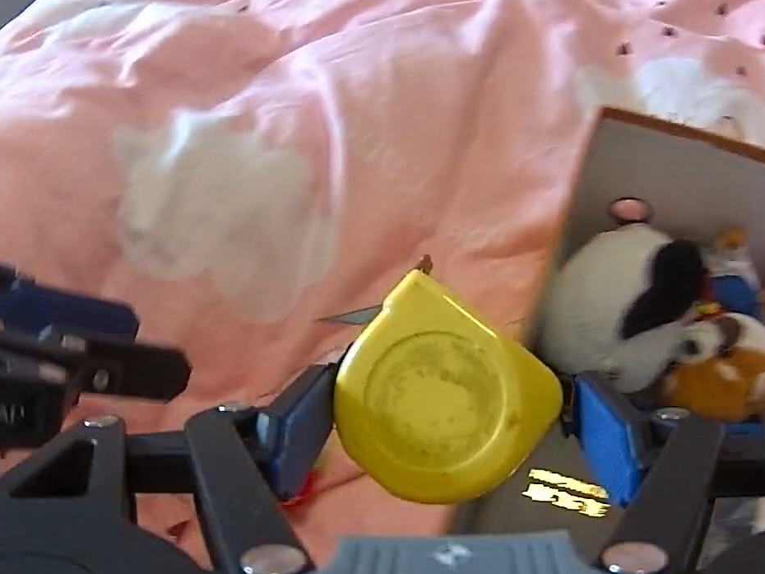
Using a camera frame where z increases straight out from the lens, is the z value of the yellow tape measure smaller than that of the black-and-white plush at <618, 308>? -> Yes
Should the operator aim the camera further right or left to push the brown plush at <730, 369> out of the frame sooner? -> Left
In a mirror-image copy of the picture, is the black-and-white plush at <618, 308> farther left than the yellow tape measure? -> Yes
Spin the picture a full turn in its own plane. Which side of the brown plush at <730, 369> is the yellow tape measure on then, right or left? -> Left
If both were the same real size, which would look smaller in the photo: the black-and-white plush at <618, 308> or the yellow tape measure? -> The black-and-white plush
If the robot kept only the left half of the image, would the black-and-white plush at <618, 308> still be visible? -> No
